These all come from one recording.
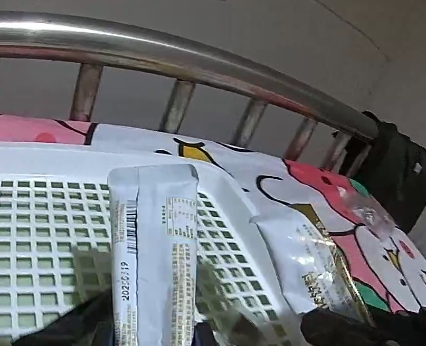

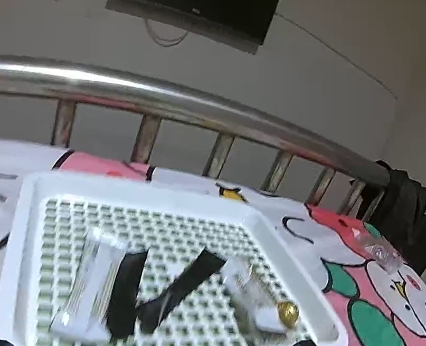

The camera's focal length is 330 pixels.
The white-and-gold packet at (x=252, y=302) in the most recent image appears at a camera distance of 281 mm.
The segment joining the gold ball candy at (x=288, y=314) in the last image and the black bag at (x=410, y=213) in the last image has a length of 779 mm.
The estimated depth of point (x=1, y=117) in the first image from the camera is 332 mm.
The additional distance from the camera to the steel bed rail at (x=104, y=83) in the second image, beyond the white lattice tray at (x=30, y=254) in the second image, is 200 mm.
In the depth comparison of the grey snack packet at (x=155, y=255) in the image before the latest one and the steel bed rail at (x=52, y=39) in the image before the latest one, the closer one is the grey snack packet.
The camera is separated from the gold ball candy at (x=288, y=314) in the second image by 275 mm.
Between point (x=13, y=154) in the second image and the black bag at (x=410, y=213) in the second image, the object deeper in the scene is the black bag at (x=410, y=213) in the second image.
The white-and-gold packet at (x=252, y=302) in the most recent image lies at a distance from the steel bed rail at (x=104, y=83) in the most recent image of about 352 mm.
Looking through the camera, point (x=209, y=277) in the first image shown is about 255 mm away.
